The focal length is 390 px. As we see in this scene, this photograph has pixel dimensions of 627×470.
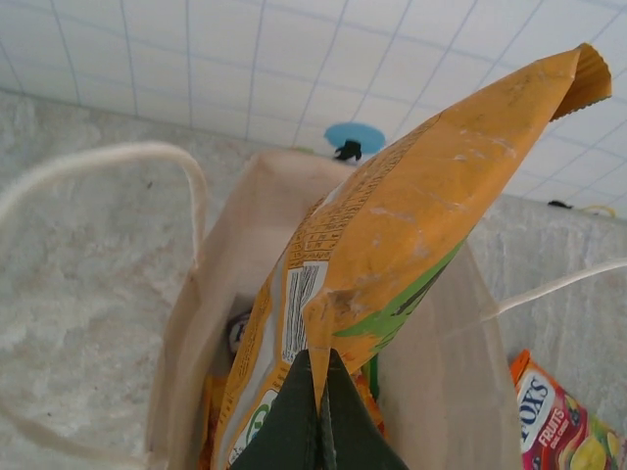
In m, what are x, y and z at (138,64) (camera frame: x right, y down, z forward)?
(-0.212, -0.211, 0.465)

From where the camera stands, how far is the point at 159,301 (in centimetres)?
41.3

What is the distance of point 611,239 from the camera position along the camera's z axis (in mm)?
631

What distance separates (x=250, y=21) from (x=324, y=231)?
1.279ft

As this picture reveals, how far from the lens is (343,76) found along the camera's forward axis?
18.38 inches

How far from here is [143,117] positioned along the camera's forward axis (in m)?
0.537

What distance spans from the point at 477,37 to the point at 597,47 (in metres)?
0.132

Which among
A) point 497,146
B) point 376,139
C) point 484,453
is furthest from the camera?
point 376,139

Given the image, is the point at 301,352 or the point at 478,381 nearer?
the point at 301,352

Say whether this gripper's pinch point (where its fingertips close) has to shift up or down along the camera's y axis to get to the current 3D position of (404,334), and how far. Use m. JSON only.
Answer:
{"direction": "down", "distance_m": 0.036}

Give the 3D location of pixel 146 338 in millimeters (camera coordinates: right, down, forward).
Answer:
(-171, 104, 393)

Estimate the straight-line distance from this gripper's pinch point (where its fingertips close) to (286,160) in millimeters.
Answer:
136

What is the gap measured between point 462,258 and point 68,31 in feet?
1.604

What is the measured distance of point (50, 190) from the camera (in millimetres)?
441

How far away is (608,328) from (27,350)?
719 mm

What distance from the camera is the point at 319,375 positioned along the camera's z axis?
0.077 meters

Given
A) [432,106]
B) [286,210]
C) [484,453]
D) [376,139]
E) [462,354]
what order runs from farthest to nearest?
[376,139], [432,106], [286,210], [462,354], [484,453]

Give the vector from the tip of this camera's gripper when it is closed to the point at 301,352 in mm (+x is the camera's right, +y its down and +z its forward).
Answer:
(-4, -6, -5)

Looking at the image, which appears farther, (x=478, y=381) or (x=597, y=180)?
(x=597, y=180)

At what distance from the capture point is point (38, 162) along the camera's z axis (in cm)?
45.4

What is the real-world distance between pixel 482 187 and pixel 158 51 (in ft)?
1.553

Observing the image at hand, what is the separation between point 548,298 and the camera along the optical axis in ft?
1.776

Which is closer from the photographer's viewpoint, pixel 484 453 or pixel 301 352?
pixel 301 352

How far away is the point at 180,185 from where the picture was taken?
0.485 metres

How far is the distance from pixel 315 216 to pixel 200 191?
391mm

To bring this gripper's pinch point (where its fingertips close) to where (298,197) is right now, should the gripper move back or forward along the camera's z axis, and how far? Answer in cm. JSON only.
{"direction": "forward", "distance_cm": 13.4}

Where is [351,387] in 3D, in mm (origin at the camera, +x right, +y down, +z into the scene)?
(7, 28, 72)
